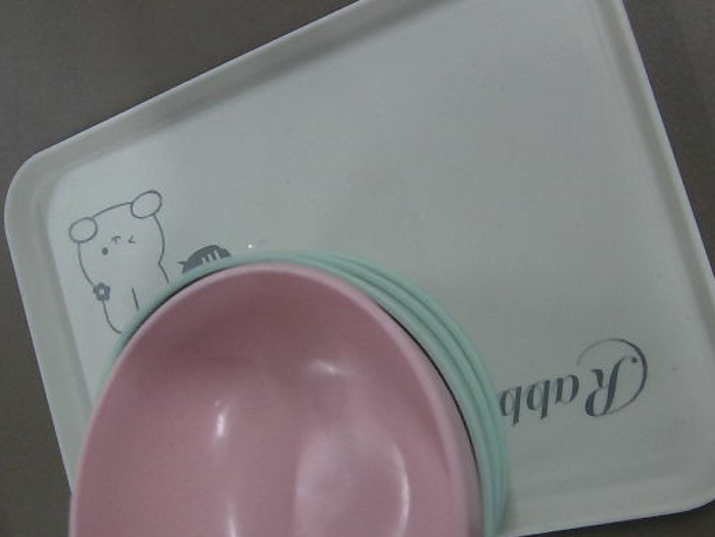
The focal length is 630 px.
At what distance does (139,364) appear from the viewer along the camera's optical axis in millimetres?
220

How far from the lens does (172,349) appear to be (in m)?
0.223

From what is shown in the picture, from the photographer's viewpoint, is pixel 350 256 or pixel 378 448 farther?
pixel 350 256

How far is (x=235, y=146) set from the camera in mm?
294

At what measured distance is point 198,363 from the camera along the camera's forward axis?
23.2 centimetres

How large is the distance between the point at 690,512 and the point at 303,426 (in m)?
0.147

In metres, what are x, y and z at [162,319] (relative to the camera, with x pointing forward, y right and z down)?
(0.211, -0.064, 0.017)

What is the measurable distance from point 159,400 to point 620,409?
0.557 ft

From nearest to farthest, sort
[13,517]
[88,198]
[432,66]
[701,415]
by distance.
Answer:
1. [701,415]
2. [432,66]
3. [88,198]
4. [13,517]

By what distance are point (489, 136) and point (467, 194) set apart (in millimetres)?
24

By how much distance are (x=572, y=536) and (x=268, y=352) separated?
139mm

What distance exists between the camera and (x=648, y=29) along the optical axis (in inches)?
9.07

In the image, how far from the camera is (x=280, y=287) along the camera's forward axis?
20.4 cm

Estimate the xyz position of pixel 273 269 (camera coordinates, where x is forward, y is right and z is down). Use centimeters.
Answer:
(19.6, -2.6, 0.0)

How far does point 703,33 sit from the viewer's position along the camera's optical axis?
22.4cm

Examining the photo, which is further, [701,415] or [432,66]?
[432,66]

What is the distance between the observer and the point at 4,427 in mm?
355

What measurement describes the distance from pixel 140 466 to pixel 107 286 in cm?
12.4

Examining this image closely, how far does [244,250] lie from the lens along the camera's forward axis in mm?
294

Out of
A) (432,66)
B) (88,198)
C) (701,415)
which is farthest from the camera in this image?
(88,198)

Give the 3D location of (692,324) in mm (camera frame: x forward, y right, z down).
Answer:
(227, 122, 20)

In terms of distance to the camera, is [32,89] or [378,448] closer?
[378,448]

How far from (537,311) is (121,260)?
0.203 m
